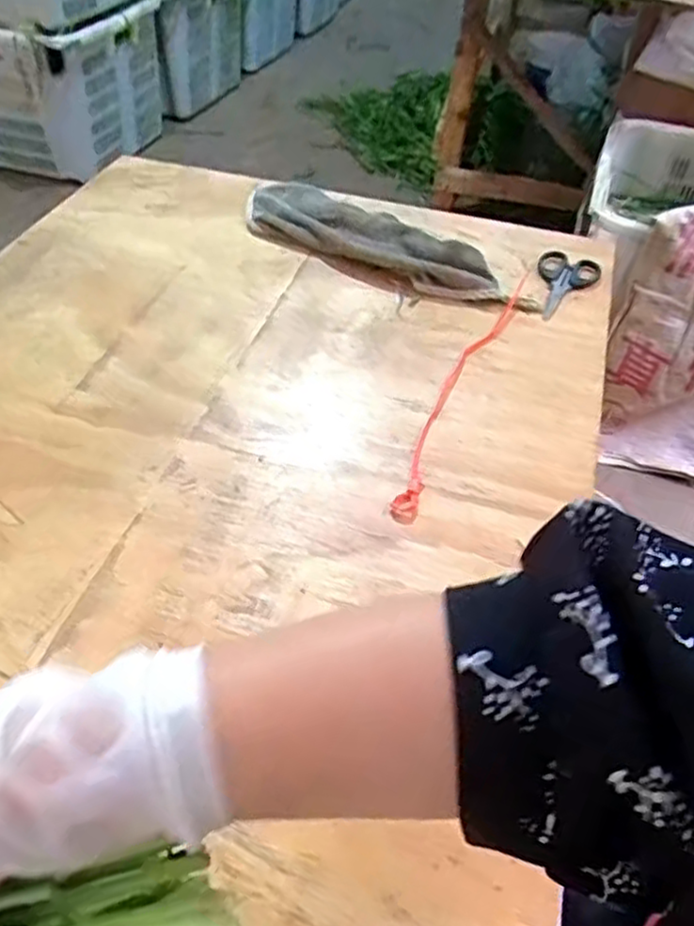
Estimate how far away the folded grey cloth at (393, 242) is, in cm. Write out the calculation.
Endpoints: (250, 196), (508, 296)
True span: about 28.2 cm
Span in pixels = sqrt((508 - 250)^2 + (296 - 196)^2) = 277 px
Focal length: about 720 px
Distance = focal length * true span / span in pixels = 720 * 28.2 / 277 = 73.3 cm
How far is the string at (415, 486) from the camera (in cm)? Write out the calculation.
Endpoints: (526, 273), (404, 523)
True span: about 23.5 cm
Span in pixels = sqrt((526 - 404)^2 + (523 - 273)^2) = 278 px
Distance = focal length * true span / span in pixels = 720 * 23.5 / 278 = 60.9 cm
